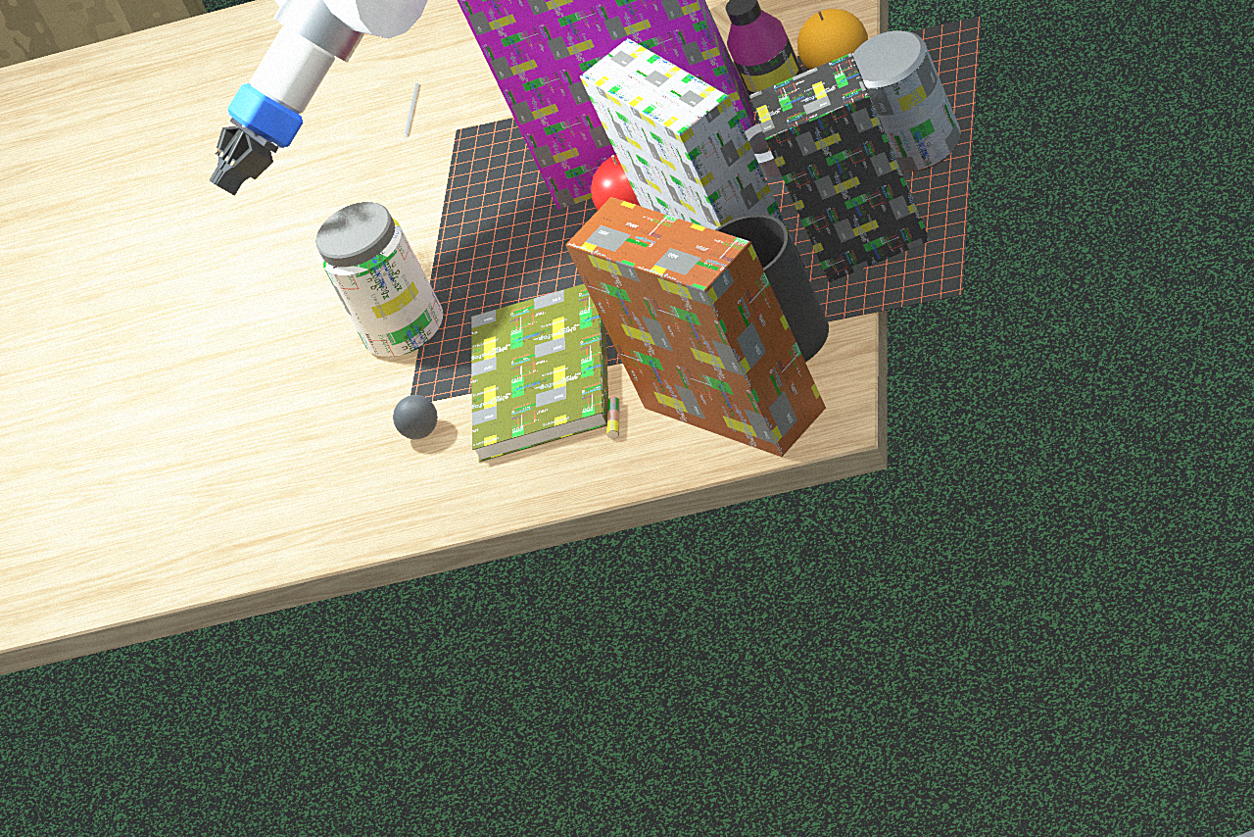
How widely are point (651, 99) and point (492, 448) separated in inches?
13.35

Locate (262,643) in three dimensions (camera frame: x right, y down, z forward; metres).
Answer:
(-0.402, 0.248, 5.899)

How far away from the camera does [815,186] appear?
4655 mm

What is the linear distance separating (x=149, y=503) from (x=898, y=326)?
1306 mm

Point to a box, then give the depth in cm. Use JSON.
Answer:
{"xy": [697, 325], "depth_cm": 450.9}

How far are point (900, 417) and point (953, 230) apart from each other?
109.4cm

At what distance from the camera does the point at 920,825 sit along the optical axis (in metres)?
5.352

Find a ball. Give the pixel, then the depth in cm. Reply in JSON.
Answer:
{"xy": [414, 417], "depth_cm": 474.1}

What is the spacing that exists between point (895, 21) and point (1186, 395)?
2.690ft

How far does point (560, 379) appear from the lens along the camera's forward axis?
473.1cm

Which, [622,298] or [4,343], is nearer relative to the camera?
[622,298]

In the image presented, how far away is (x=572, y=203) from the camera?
194.04 inches

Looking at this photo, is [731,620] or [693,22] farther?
[731,620]

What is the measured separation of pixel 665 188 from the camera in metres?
4.720

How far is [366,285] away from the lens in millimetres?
4796

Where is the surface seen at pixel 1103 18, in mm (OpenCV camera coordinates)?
(549, -461, 6165)

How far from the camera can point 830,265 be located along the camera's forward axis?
471.1 centimetres

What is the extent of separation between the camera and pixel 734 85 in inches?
191.34

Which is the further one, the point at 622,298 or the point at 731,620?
the point at 731,620
